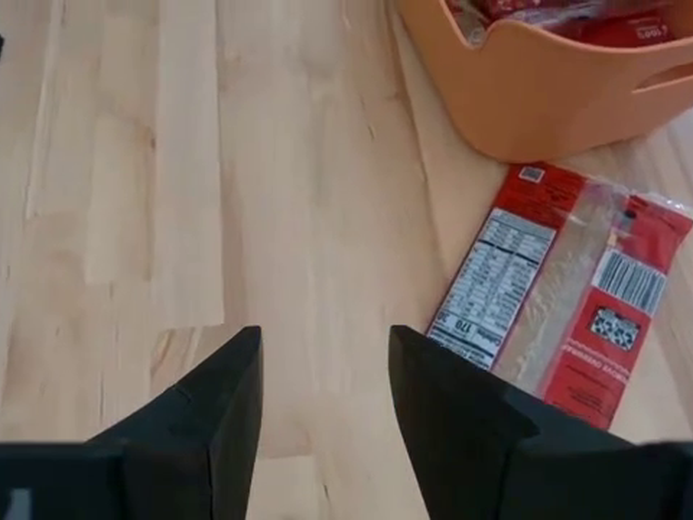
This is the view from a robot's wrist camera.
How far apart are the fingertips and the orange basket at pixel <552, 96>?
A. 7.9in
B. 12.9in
A.
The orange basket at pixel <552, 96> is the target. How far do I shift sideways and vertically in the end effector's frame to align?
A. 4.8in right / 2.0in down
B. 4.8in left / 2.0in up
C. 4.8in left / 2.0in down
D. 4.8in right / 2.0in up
D.
